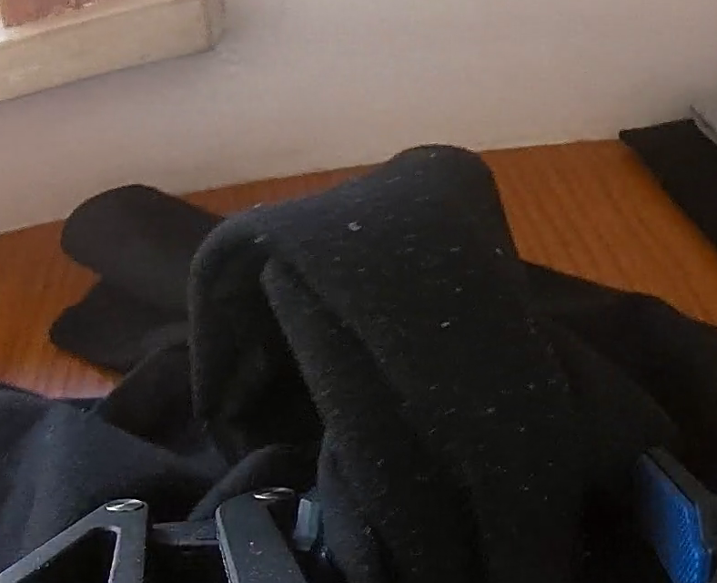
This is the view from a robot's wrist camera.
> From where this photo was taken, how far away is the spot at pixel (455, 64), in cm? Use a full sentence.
The spot at pixel (455, 64) is at a depth of 32.2 cm.
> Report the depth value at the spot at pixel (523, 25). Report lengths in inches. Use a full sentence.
Looking through the camera, the spot at pixel (523, 25) is about 12.2 in away.
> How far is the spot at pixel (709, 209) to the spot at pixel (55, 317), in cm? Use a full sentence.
A string stretched from the spot at pixel (709, 209) to the spot at pixel (55, 317) would measure 30.0 cm.
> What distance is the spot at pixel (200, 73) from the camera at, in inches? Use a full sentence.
The spot at pixel (200, 73) has a depth from the camera of 12.7 in.
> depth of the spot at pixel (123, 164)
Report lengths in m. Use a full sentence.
The spot at pixel (123, 164) sits 0.348 m from the camera.
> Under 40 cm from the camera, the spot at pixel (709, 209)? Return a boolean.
true
